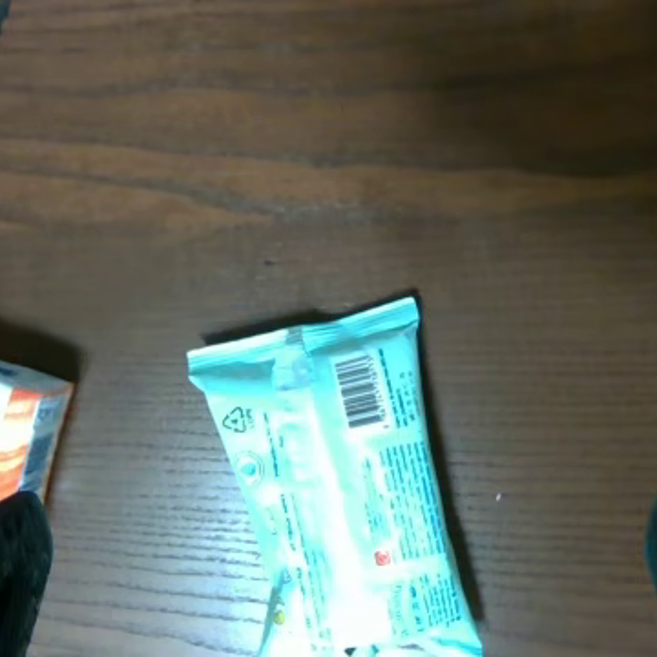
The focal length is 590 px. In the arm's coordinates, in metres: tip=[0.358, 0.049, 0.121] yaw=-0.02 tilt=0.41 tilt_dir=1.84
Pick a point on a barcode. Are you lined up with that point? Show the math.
Barcode: at (356, 375)
Spot straight below the gripper: (378, 416)
Error right in the image ≈ -0.008 m
Error up in the image ≈ 0.015 m
Image right, in the arm's axes = (cos(yaw), sin(yaw)) = (cos(-0.02), sin(-0.02)) = (1.000, -0.020)
Image up, in the arm's axes = (-sin(yaw), cos(yaw)) = (0.020, 1.000)
Move = error right × image right + error up × image up = -0.008 × (1.000, -0.020) + 0.015 × (0.020, 1.000) = (-0.008, 0.015) m
Target = tip + move = (0.358, 0.049) + (-0.008, 0.015) = (0.350, 0.064) m
Distance to move = √((-0.008)² + 0.015²) = 0.017 m
Lined up (within 0.02 m)? 0.017 < 0.02, so yes
